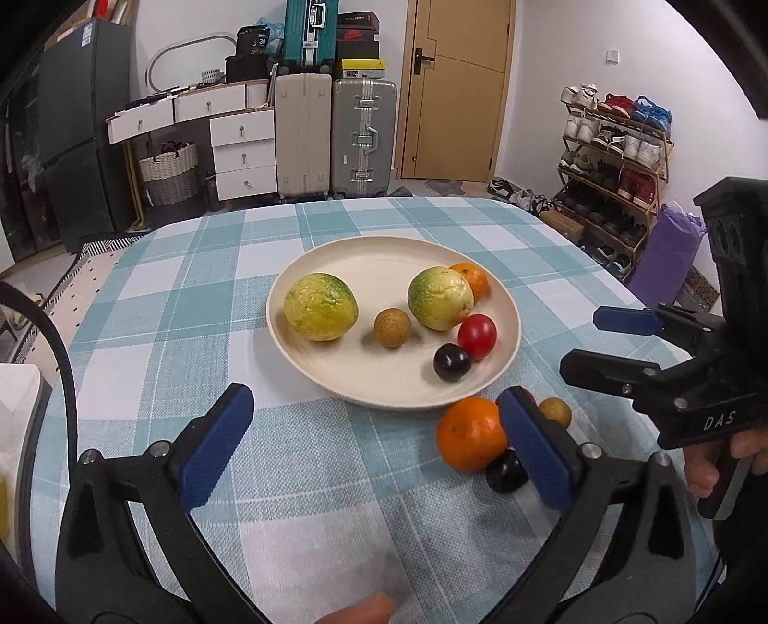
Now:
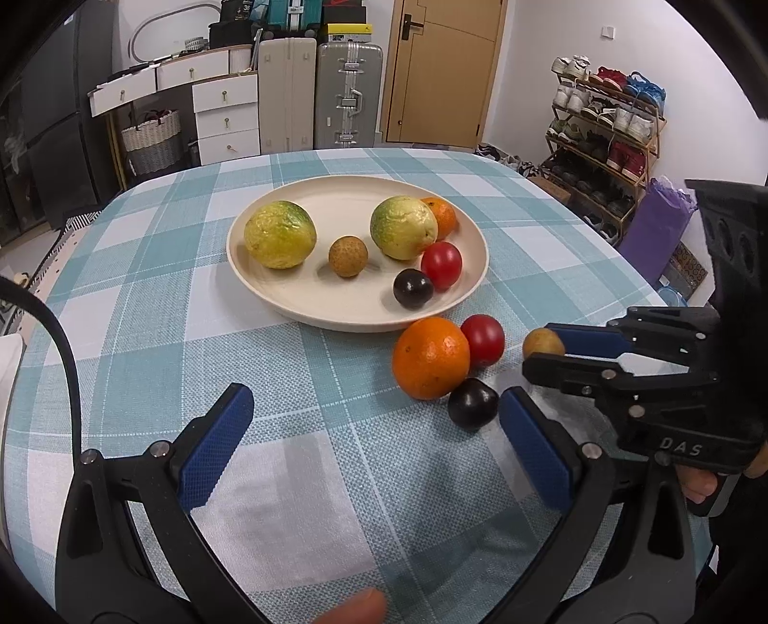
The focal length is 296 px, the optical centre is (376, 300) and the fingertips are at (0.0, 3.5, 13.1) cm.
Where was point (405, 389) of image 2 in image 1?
[449, 463]
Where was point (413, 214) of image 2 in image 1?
[452, 289]
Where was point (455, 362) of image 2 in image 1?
[496, 441]
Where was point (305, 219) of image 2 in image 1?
[347, 295]
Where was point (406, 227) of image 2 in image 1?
[445, 303]
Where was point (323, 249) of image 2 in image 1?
[364, 319]
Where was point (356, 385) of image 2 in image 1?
[403, 458]
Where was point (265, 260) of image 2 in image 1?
[307, 335]
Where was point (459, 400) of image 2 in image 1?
[496, 469]
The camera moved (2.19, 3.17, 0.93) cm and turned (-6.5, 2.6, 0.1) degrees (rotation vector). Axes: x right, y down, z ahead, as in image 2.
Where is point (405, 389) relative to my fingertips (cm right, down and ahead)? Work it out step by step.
In image 1: (449, 463)
Lens distortion: too large to triangulate
Depth ≈ 16.3 cm
Right of the camera ≈ 1.7 cm
Down from the camera ≈ 5.1 cm
From the fingertips = (right, down, depth) - fingertips = (1.7, 5.1, 16.3) - (0.0, 3.5, 13.1) = (1.7, 1.6, 3.2) cm
Would closing now pinch that exact spot? no
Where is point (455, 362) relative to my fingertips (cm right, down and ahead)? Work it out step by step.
In image 1: (496, 441)
Lens distortion: too large to triangulate
Depth ≈ 15.2 cm
Right of the camera ≈ 4.3 cm
Down from the camera ≈ 3.3 cm
From the fingertips = (right, down, depth) - fingertips = (4.3, 3.3, 15.2) - (0.0, 3.5, 13.1) = (4.3, -0.2, 2.1) cm
Would closing now pinch that exact spot? no
